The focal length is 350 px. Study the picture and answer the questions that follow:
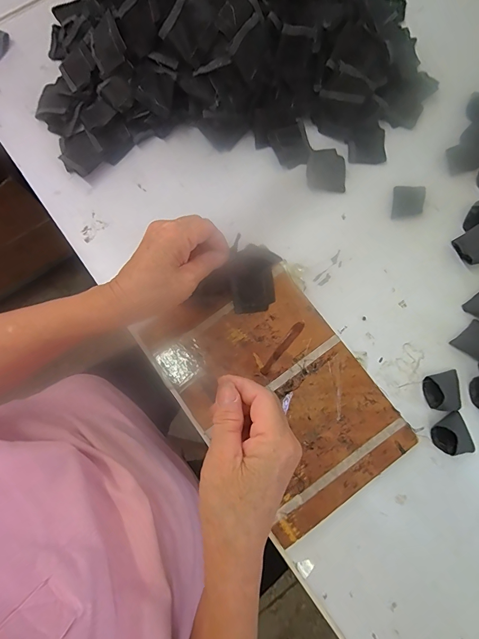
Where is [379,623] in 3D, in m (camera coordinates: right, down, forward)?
(0.138, 0.300, 0.342)

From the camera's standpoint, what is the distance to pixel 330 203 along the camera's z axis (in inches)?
17.00

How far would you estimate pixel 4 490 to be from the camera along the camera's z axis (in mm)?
222

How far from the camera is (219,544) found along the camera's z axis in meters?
0.205

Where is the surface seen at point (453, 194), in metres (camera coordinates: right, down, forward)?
(0.265, -0.154, 0.428)

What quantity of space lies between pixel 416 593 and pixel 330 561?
89 millimetres

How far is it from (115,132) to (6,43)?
0.775 feet

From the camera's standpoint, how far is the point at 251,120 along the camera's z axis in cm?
41.7

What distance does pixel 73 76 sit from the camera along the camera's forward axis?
44.5 cm

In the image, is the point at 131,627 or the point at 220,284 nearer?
the point at 131,627

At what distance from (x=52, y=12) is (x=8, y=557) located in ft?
2.125

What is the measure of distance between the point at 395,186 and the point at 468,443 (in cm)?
30.9

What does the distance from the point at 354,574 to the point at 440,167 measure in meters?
0.479

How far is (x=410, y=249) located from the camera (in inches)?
16.41

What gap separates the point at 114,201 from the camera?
17.08 inches

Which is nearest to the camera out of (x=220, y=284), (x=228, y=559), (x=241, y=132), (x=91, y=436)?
(x=228, y=559)

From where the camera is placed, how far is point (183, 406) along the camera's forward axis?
375 mm

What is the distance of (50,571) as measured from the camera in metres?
0.209

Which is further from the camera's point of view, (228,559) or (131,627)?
(131,627)

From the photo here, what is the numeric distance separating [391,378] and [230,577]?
0.267m

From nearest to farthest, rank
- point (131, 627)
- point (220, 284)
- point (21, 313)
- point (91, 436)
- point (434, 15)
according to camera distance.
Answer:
1. point (131, 627)
2. point (21, 313)
3. point (91, 436)
4. point (220, 284)
5. point (434, 15)

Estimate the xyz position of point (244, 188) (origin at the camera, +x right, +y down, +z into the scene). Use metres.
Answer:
(0.006, -0.165, 0.437)

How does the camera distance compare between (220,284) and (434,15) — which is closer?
(220,284)
